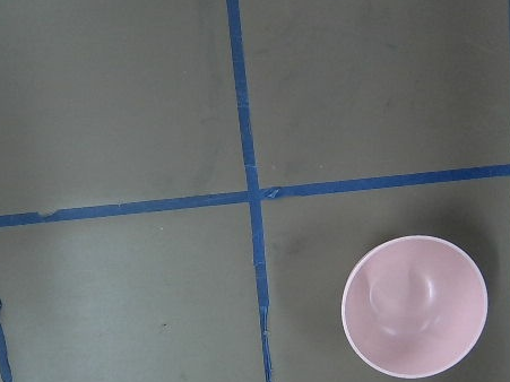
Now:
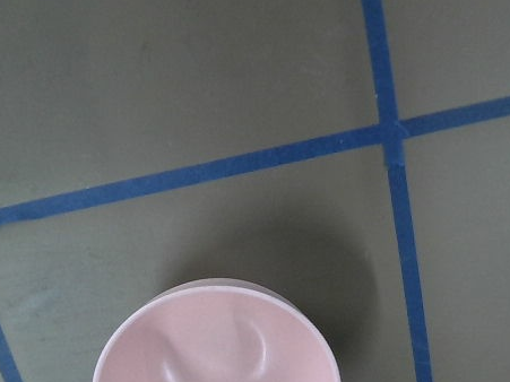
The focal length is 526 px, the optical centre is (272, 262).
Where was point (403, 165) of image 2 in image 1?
out of view
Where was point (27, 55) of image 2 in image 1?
[322, 102]
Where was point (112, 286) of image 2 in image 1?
[338, 243]
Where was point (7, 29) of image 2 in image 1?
[315, 87]
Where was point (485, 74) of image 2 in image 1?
out of view
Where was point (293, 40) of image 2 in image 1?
[471, 111]
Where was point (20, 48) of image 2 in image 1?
[320, 97]
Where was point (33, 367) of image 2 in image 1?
[277, 290]
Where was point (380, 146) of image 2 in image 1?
out of view
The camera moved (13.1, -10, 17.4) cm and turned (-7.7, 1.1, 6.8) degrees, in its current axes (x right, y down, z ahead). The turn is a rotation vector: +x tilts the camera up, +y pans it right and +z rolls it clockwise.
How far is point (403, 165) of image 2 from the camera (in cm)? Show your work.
In image 1: out of view, so can't triangulate
Depth by eye: about 27.9 cm
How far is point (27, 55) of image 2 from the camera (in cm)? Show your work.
In image 1: (322, 102)
Lens distortion: small
With the camera's turn undone = (322, 102) rotated by (7.7, -1.1, -6.8) degrees = (290, 17)
Parallax in x = 290 - 27 = 263 px
Pixels from centre = 290 - 272 = 18 px
Depth = (focal length * move right - pixels from centre * move ahead) / parallax = (526 * 13.1 - 18 * 17.4) / 263 = (6890.6 - 313.2) / 263 = 6577.4 / 263 = 25.0 cm
